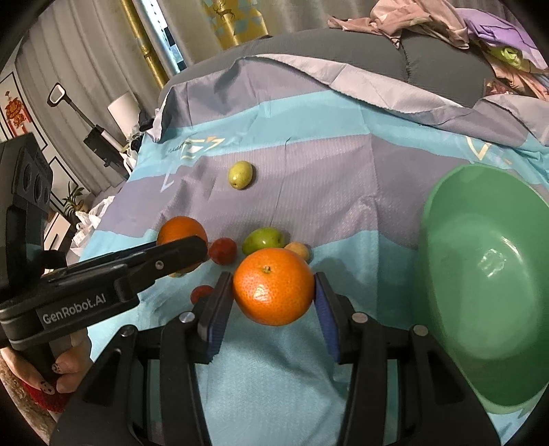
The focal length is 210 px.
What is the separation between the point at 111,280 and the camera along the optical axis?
6.2cm

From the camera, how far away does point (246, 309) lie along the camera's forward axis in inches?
3.99

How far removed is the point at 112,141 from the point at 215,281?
142.6 cm

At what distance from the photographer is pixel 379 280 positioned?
149 millimetres

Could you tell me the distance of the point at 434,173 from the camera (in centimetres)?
21.9

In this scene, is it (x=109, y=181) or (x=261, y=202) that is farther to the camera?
(x=109, y=181)

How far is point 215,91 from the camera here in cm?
46.9

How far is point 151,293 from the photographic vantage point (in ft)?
0.76

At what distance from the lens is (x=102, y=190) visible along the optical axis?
1.70 metres

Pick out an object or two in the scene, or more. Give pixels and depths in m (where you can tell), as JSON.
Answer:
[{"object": "green apple", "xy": [263, 239], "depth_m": 0.207}, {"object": "stand", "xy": [93, 127]}, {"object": "green bowl", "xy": [480, 295]}]

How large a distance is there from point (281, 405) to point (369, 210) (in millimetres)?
183

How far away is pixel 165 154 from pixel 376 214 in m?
0.53

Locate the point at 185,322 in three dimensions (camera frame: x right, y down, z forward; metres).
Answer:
(-0.035, 0.038, 0.071)

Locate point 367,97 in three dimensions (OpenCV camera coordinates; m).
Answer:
(0.191, -0.264, 0.350)

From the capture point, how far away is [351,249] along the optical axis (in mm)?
177

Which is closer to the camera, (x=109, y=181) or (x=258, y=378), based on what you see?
(x=258, y=378)

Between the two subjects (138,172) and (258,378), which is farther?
(138,172)

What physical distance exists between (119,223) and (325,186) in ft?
1.39
